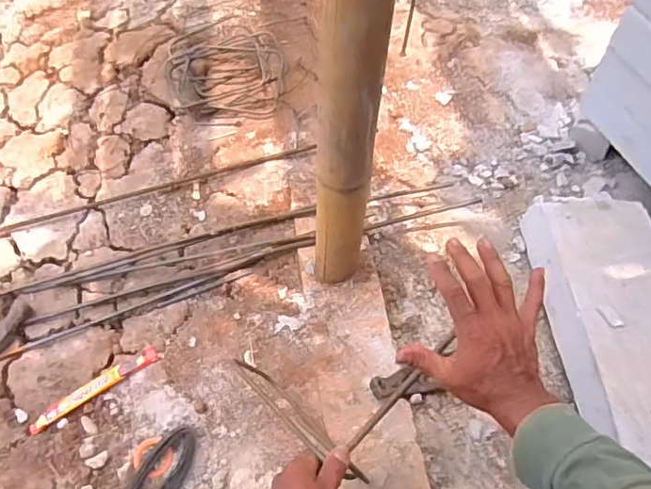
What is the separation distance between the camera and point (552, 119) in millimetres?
1230

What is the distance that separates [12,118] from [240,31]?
529mm

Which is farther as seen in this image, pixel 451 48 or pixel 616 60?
pixel 451 48

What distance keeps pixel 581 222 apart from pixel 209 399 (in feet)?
2.161

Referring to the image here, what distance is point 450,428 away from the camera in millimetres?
751

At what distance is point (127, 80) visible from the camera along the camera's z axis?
1136 millimetres

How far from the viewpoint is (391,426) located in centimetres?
72.7

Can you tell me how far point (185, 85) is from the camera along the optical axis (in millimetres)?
1094

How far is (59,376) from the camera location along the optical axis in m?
0.844

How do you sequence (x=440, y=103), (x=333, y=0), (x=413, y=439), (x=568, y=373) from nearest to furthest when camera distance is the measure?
(x=333, y=0)
(x=413, y=439)
(x=568, y=373)
(x=440, y=103)

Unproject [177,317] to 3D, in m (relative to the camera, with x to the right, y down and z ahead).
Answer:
(-0.241, 0.118, 0.879)

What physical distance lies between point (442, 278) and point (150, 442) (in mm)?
514

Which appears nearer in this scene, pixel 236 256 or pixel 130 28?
pixel 236 256

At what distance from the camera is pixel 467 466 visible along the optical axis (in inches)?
28.50

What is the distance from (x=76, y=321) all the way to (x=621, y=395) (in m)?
0.817

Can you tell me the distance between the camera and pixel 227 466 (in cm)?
74.4

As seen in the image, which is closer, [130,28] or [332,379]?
[332,379]

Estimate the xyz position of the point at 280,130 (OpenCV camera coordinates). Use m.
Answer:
(-0.088, -0.219, 1.061)

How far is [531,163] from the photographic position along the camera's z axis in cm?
114.7

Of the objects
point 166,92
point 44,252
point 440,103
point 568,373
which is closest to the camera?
point 568,373

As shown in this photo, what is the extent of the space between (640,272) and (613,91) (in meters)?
0.373

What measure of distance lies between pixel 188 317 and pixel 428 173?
52.0cm

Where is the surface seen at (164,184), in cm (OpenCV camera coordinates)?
(-30.3, -11.3, 101.8)
